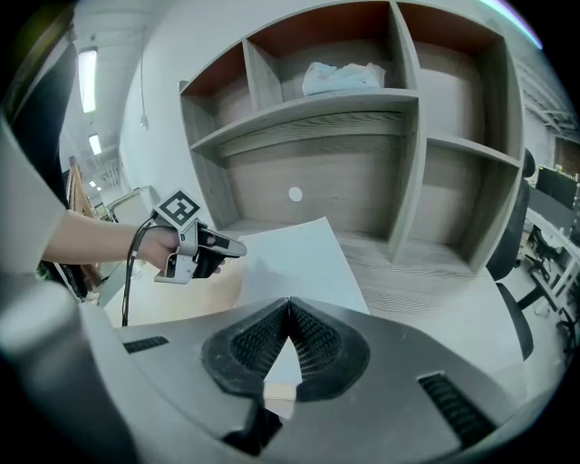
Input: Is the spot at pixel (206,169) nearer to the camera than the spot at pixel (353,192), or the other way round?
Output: spot at pixel (353,192)
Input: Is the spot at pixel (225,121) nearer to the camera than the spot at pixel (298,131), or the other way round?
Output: spot at pixel (298,131)
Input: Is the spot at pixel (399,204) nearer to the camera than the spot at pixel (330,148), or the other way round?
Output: spot at pixel (399,204)
